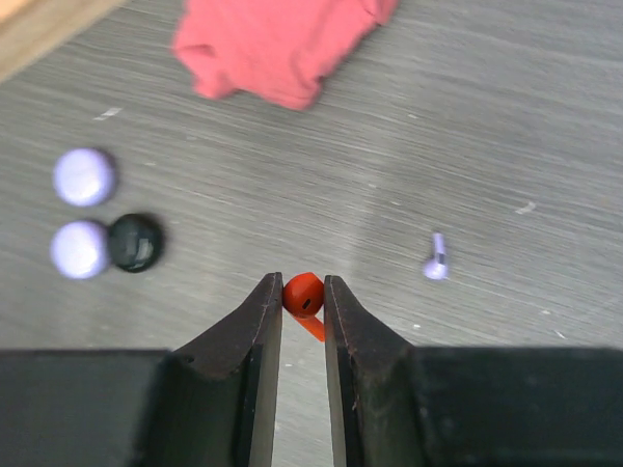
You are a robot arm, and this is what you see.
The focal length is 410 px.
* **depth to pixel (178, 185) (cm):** 33.7
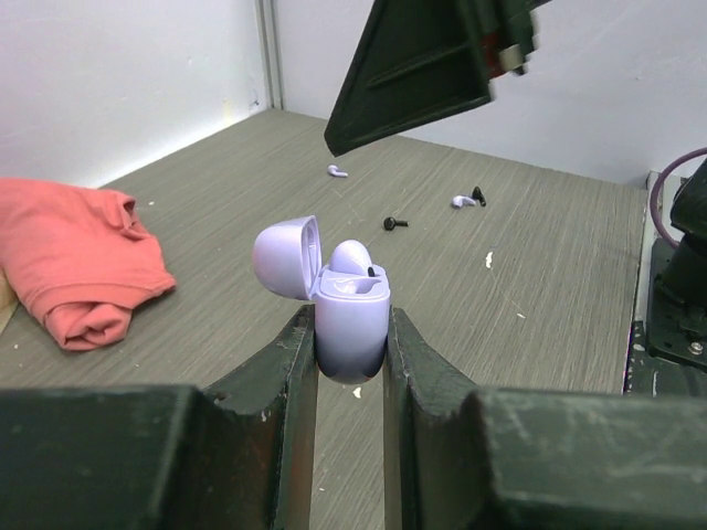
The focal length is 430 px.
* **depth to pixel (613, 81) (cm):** 62.3
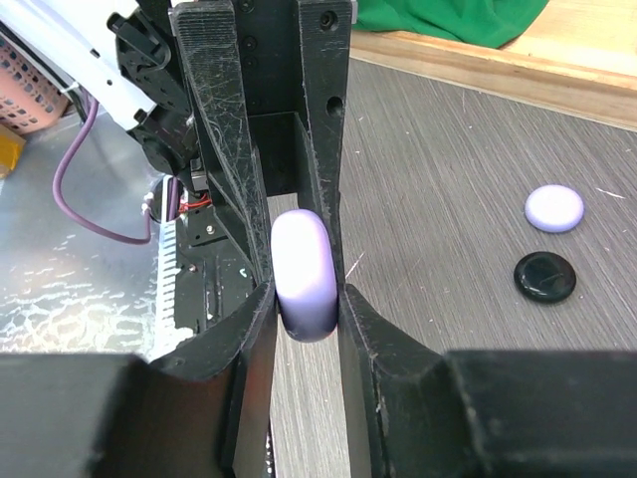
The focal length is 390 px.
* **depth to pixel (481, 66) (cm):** 44.7
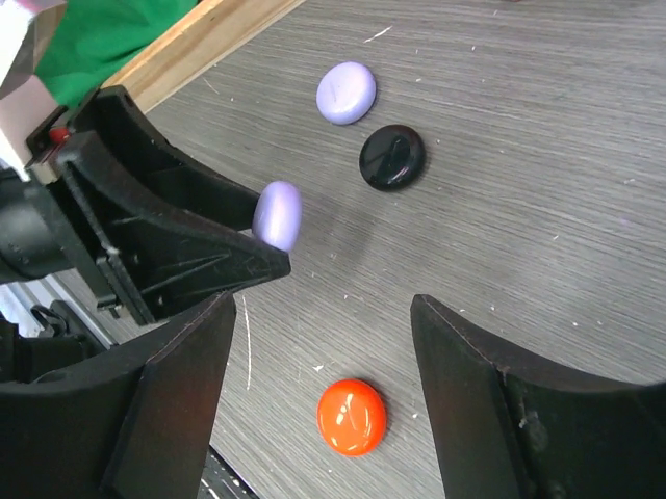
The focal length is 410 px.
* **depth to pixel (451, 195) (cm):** 27.8
